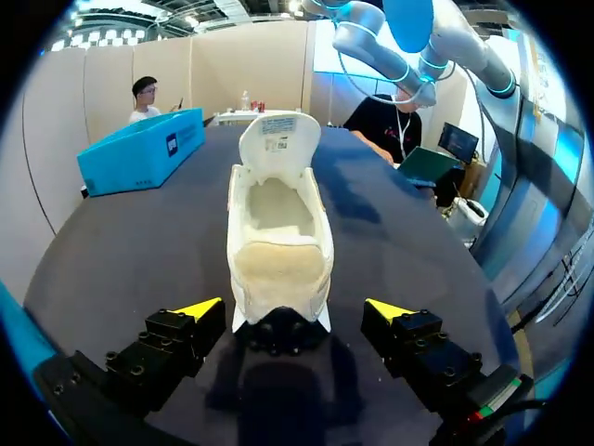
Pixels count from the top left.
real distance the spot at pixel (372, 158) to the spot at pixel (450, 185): 79.0 inches
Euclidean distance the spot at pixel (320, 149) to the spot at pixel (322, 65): 62.2 inches
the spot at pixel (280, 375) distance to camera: 5.4 inches
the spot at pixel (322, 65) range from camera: 56.3 inches
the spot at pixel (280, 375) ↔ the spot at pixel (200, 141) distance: 28.1 inches
